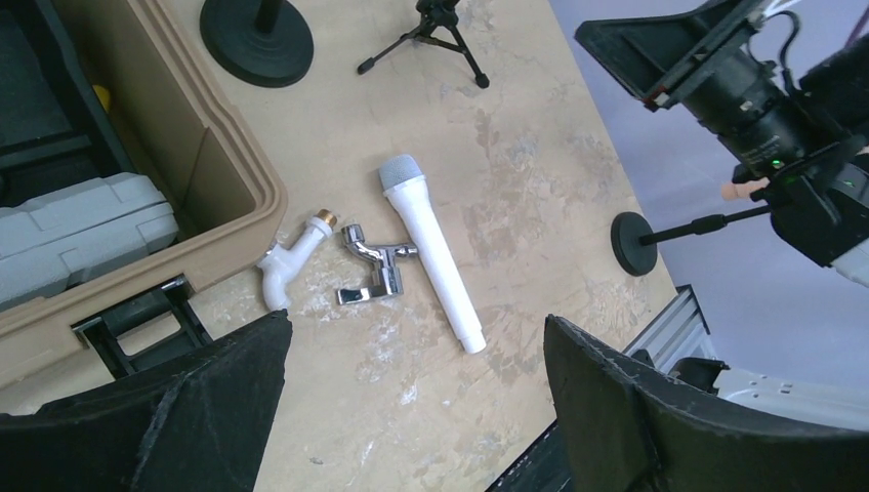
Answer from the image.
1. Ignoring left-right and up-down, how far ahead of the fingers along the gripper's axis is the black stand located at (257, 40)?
14.5 inches
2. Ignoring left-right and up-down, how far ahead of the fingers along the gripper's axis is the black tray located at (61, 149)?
6.7 inches
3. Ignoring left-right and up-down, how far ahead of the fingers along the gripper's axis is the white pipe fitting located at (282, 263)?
6.9 inches
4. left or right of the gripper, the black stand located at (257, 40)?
left
